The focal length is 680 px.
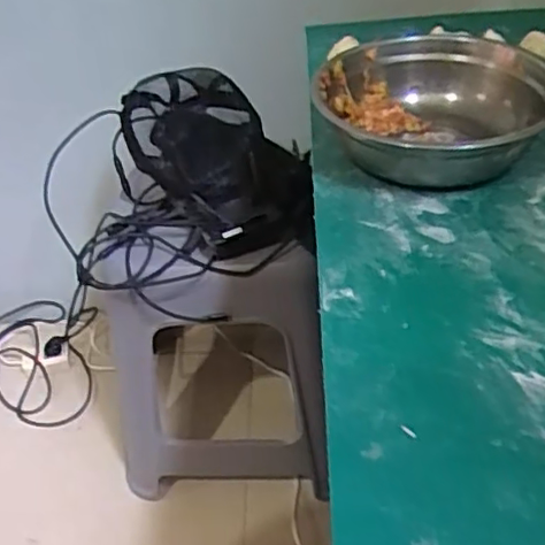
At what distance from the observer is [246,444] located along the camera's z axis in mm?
1040

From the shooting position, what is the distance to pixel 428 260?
0.493 meters

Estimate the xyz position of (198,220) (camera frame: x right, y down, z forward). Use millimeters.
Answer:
(-97, -68, 885)

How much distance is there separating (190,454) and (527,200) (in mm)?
707

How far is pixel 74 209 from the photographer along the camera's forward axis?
1.021m

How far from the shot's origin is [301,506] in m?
1.108

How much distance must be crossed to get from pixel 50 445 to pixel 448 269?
3.134ft

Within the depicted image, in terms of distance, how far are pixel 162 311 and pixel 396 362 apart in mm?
513

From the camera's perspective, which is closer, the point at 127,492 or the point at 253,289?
the point at 253,289

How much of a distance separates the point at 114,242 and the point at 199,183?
0.136 m

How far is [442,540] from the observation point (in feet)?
1.108

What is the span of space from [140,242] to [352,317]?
19.61 inches

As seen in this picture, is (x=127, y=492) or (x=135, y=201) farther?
(x=127, y=492)

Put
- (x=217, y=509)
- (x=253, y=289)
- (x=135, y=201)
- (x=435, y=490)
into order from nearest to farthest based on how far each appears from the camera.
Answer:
1. (x=435, y=490)
2. (x=253, y=289)
3. (x=135, y=201)
4. (x=217, y=509)

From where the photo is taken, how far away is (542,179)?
55.9 cm

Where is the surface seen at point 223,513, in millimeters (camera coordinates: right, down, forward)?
(-80, 394, 1129)

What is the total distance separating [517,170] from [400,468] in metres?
0.305

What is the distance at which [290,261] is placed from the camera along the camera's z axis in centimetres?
86.3

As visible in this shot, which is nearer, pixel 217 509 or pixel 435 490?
pixel 435 490

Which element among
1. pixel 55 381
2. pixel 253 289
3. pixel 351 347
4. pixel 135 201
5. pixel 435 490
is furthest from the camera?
pixel 55 381

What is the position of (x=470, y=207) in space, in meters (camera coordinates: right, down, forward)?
(0.153, -0.050, 0.533)

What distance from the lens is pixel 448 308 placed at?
450mm

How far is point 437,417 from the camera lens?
1.280ft
